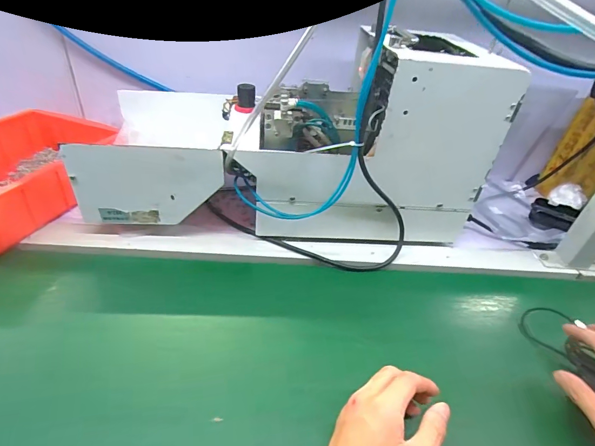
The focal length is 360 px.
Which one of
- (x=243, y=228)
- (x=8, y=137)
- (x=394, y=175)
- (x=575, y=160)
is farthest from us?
(x=575, y=160)

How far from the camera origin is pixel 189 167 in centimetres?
47.5

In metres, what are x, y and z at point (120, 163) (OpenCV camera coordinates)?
(-0.231, -0.077, 0.470)

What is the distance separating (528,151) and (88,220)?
2.763ft

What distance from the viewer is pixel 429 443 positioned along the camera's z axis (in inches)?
11.09

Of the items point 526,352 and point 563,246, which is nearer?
point 526,352

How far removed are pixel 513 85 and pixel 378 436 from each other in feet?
1.34

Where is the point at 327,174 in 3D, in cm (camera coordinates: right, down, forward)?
(4.1, -6.6, 49.1)

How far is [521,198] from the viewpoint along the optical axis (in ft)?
2.43

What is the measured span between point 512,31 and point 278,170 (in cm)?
31.0

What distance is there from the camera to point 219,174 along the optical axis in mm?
486

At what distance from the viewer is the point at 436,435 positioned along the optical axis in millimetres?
288

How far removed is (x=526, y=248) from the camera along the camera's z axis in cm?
61.2

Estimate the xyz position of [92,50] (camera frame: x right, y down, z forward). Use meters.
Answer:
(-0.366, -0.309, 0.643)

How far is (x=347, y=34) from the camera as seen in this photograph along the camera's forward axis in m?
0.63

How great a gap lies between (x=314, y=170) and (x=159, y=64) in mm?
407

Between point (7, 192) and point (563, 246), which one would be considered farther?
point (563, 246)

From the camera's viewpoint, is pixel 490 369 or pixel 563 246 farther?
pixel 563 246

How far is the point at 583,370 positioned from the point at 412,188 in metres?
0.30

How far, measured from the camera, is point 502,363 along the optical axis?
45.6 centimetres

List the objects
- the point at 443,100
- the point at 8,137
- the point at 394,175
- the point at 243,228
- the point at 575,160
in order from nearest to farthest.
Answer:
the point at 443,100 → the point at 394,175 → the point at 243,228 → the point at 8,137 → the point at 575,160

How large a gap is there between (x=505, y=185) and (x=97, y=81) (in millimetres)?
842

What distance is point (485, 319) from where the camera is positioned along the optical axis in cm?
48.9
